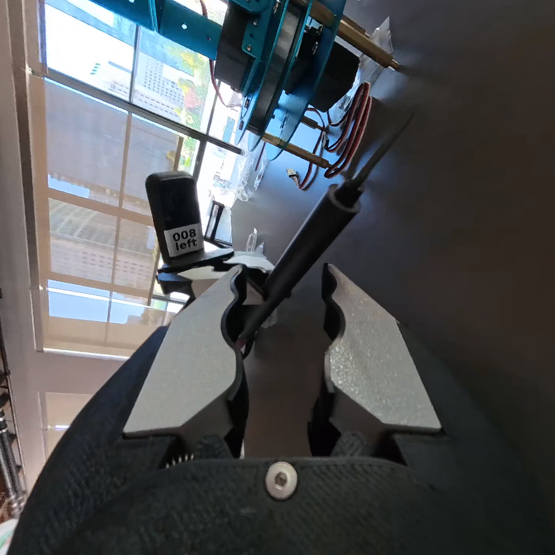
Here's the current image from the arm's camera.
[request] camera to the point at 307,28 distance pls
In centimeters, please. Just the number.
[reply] 16.8
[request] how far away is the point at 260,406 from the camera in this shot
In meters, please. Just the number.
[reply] 0.242
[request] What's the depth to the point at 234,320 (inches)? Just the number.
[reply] 4.1
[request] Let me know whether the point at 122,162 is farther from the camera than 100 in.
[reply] Yes.
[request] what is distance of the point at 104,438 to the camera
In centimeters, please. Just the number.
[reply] 6.0
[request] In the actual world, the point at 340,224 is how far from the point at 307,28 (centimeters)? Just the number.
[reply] 13.3
